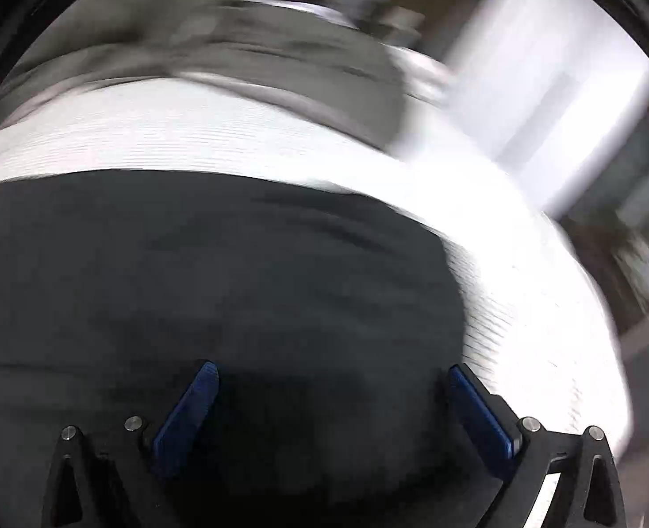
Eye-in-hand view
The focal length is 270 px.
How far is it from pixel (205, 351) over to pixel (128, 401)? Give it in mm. approx. 45 mm
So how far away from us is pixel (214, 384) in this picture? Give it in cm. approx. 9.9 cm
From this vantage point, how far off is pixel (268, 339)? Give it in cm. approx. 12.0 cm
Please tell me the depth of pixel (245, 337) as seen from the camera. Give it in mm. approx. 117 mm
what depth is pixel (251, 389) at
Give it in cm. approx. 10.3 cm
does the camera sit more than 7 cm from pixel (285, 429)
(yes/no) yes
